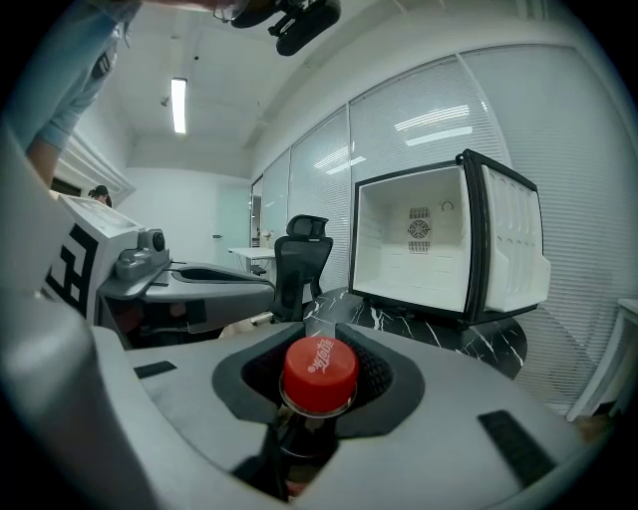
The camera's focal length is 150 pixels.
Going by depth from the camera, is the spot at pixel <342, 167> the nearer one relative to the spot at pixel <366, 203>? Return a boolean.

false

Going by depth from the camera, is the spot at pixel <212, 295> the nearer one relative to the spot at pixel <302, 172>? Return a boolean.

true

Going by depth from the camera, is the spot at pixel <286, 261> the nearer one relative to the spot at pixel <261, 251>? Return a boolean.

true

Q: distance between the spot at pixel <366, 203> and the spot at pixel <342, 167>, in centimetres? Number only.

88.7

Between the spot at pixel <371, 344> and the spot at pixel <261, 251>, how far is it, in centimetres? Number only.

199.0

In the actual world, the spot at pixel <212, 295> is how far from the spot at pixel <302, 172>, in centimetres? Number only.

196.9

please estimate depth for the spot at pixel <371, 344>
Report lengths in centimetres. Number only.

7.0

